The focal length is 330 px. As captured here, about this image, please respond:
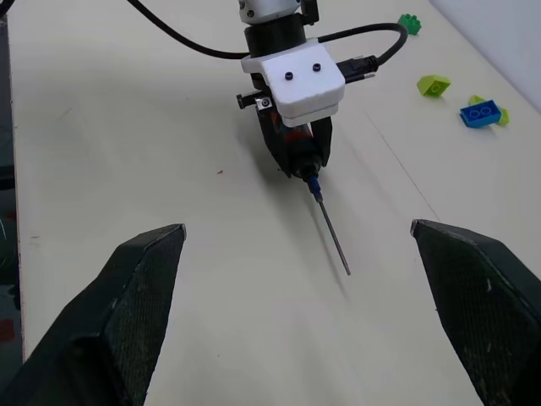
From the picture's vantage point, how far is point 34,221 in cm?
25.2

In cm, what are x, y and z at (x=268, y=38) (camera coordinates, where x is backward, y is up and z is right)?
(-24.3, 12.2, 0.3)

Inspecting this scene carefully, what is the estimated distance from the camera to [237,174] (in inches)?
12.72

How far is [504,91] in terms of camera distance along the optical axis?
0.588 m

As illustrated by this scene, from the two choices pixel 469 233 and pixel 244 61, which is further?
pixel 244 61

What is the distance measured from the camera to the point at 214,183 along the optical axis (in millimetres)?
310

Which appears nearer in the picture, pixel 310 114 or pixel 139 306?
pixel 139 306

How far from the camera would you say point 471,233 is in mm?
81

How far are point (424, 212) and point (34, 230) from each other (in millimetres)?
373

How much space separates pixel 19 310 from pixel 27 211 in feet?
0.250

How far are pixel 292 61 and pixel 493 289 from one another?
0.616 ft

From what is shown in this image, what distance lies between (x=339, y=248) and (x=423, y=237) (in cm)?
20.7

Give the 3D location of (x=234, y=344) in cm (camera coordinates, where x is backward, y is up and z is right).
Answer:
(-23.9, -10.1, -2.2)

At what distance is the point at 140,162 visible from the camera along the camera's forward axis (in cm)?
30.1

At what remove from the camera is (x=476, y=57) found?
629 mm

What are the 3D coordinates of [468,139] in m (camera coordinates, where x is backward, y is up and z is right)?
(-0.477, 0.095, 0.296)

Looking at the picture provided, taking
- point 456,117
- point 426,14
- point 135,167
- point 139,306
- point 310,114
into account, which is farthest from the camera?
point 426,14

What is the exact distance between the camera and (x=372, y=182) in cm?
37.1

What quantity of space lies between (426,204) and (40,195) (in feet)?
1.254

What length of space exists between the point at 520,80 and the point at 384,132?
39.3 centimetres

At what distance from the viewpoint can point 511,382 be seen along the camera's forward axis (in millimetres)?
61

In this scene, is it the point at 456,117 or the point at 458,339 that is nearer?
the point at 458,339

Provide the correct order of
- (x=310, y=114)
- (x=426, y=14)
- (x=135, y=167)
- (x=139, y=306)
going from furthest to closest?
(x=426, y=14) → (x=135, y=167) → (x=310, y=114) → (x=139, y=306)
